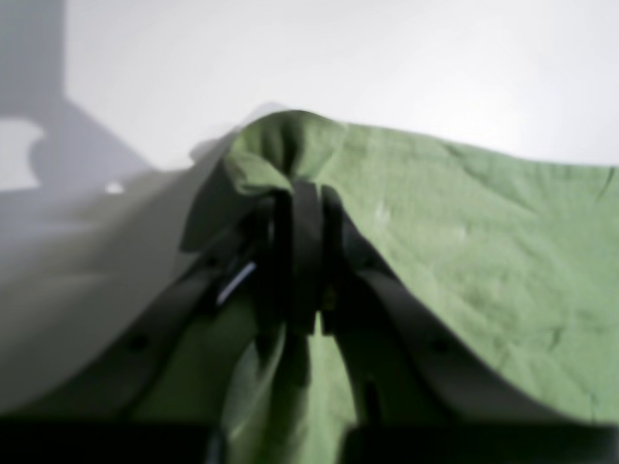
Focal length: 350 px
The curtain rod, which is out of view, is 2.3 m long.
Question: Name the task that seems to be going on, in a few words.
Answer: Handling a piece of cloth

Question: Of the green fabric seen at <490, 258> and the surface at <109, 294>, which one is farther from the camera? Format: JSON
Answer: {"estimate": "green fabric seen at <490, 258>"}

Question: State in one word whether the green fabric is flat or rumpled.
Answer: Rumpled

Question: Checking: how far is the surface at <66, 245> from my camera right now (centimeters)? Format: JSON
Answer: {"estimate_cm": 10.2}

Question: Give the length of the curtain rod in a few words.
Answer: 2.3 m

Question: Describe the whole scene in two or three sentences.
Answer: A piece of green fabric lies against a plain, pale surface, with part of it raised or bunched near the middle. Dark, blurry gripper parts reach up from the bottom of the view and overlap the fabric. Soft shadows fall across the pale surface on the left.

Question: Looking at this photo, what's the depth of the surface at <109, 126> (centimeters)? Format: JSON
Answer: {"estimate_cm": 10.3}

